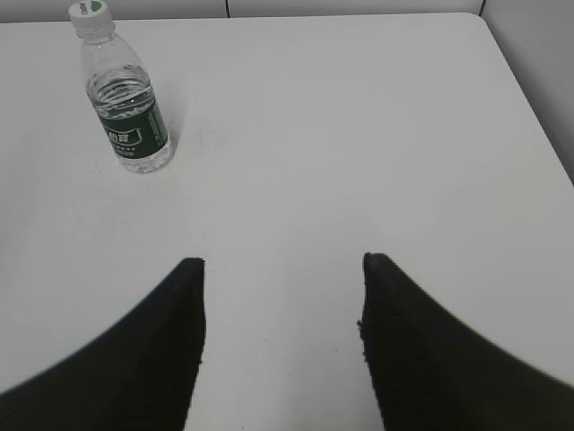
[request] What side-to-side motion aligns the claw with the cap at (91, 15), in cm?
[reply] Left 13.8 cm.
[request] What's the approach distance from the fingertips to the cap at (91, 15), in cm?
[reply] Roughly 25.8 cm.
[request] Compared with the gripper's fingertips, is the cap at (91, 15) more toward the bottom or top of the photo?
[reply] Top.
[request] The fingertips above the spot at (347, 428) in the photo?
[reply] Yes.
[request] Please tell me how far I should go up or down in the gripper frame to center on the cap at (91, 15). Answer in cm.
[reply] Up 6.1 cm.
